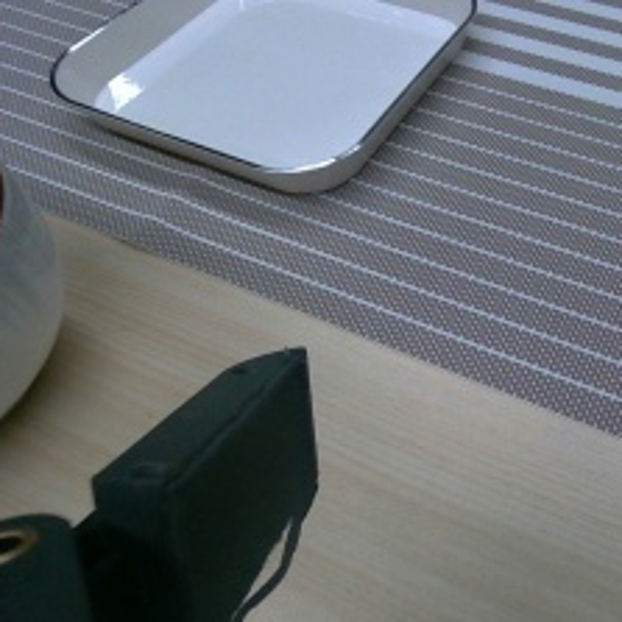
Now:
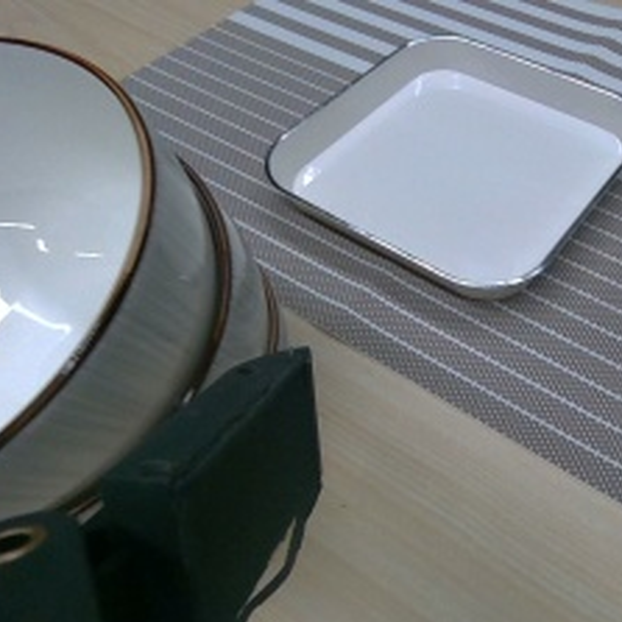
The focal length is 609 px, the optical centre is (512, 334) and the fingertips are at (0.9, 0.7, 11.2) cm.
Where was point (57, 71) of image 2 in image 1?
out of view
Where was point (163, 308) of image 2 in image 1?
out of view
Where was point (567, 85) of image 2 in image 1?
out of view
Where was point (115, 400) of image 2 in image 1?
out of view
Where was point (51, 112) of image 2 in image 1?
out of view
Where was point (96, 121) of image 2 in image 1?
out of view
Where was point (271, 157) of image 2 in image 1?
[58, 74]
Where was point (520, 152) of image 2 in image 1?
[345, 47]
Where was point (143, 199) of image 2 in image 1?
out of view
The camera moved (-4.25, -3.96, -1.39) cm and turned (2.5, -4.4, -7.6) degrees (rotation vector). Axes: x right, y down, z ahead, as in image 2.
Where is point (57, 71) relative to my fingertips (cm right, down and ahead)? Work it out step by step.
In image 1: out of view, so can't triangulate
Depth by eye ≈ 13.8 cm
Right of the camera = (x - centre x) * depth / focal length = (57 - 512) * 13.8 / 609 = -10.3 cm
Down from the camera = (y - centre y) * depth / focal length = (71 - 334) * 13.8 / 609 = -6.0 cm
Offset = (right, down, depth) - fingertips = (-10.3, -6.0, 13.8) - (0.9, 0.7, 11.2) = (-11.2, -6.7, 2.6) cm
If I closed now, would that point be between the fingertips? no
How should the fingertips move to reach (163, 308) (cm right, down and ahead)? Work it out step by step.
In image 1: out of view, so can't triangulate
Depth by eye ≈ 13.5 cm
Right of the camera = (x - centre x) * depth / focal length = (163 - 512) * 13.5 / 609 = -7.7 cm
Down from the camera = (y - centre y) * depth / focal length = (308 - 334) * 13.5 / 609 = -0.6 cm
Offset = (right, down, depth) - fingertips = (-7.7, -0.6, 13.5) - (0.9, 0.7, 11.2) = (-8.6, -1.3, 2.3) cm
If I closed now, would that point be between the fingertips? no
